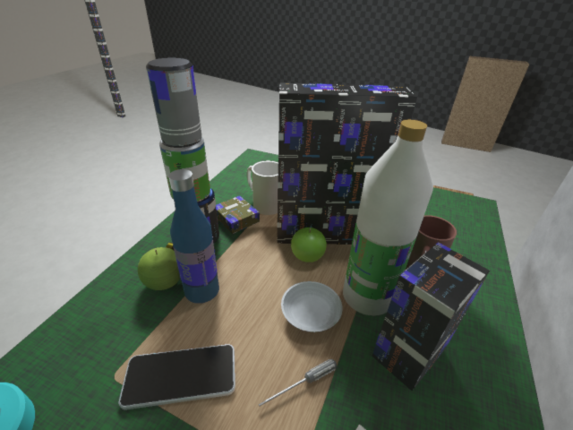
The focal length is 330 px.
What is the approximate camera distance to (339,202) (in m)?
0.62

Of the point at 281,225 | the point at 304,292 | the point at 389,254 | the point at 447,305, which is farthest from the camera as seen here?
the point at 281,225

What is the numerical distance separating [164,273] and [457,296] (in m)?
0.43

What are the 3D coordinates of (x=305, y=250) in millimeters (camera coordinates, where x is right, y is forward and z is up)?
(35, 599, -65)

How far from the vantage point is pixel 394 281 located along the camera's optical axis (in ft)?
1.64

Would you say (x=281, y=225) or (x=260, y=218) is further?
(x=260, y=218)

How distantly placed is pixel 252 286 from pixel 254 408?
20.4 cm

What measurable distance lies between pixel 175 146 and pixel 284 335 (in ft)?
1.14

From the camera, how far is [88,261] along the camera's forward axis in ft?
5.41

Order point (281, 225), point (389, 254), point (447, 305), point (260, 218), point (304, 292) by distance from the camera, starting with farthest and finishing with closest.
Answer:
point (260, 218)
point (281, 225)
point (304, 292)
point (389, 254)
point (447, 305)

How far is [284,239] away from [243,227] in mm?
99

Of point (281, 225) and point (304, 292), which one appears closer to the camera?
point (304, 292)

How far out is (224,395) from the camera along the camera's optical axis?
1.413 ft

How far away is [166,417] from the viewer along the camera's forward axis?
1.349ft

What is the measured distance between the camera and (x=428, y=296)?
14.18 inches

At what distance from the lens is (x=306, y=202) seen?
0.62 meters

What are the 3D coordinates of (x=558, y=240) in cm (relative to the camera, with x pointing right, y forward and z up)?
(59.9, 71.9, -5.6)

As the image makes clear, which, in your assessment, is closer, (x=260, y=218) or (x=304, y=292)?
(x=304, y=292)

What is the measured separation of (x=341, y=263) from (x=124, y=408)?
41.2cm

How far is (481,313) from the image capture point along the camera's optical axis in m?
0.55

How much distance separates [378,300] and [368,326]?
46 mm

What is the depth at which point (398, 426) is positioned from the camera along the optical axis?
410mm

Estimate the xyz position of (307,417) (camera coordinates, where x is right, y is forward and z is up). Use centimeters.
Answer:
(2.7, 41.4, -25.7)
